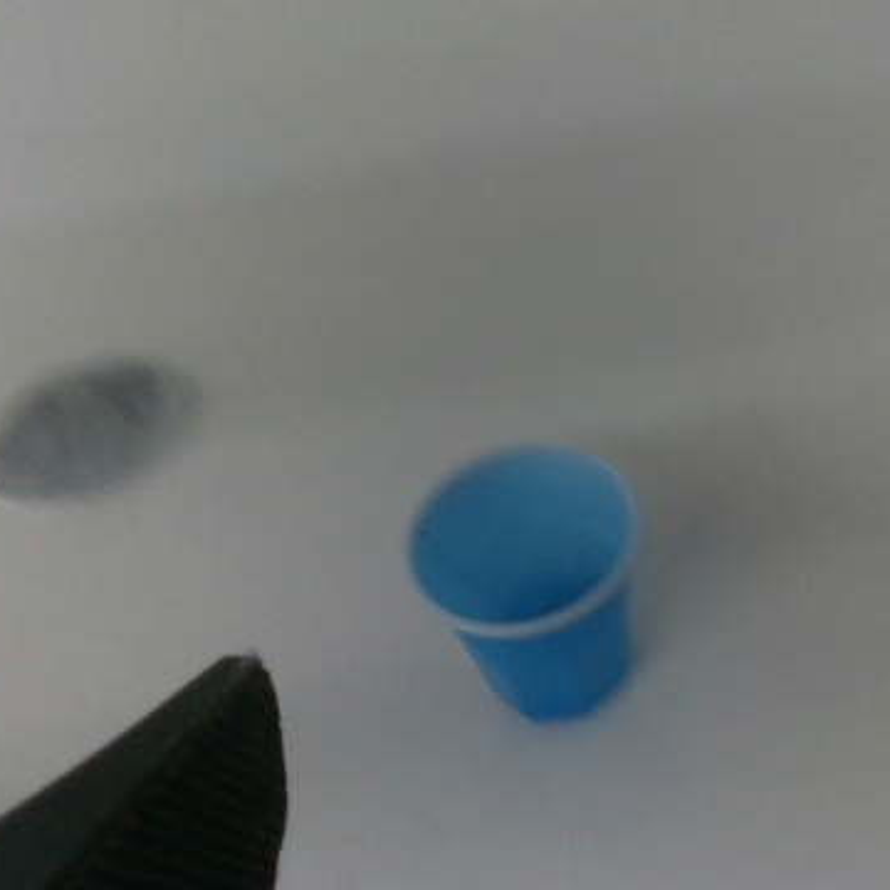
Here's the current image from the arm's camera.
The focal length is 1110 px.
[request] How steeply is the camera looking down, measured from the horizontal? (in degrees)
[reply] 42
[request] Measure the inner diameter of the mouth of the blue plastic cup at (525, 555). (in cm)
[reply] 6.2
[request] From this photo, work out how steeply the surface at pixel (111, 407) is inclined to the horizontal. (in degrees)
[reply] 1
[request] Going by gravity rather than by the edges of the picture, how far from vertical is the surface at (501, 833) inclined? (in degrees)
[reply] 90
